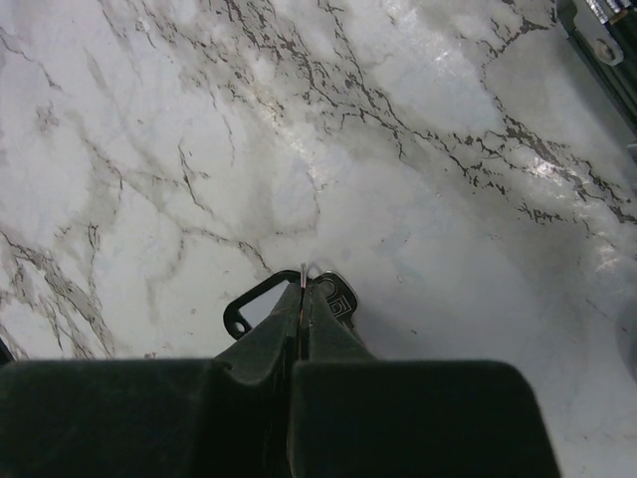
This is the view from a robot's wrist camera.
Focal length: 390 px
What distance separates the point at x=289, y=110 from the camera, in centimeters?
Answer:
14.5 centimeters.
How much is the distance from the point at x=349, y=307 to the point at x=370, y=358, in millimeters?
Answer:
73 millimeters.
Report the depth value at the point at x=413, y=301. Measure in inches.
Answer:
5.7 inches.
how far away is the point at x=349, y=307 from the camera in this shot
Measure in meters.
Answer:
0.153 meters.
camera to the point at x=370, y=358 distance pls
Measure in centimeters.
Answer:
8.1 centimeters.
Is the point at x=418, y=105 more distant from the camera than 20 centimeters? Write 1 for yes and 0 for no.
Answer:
0
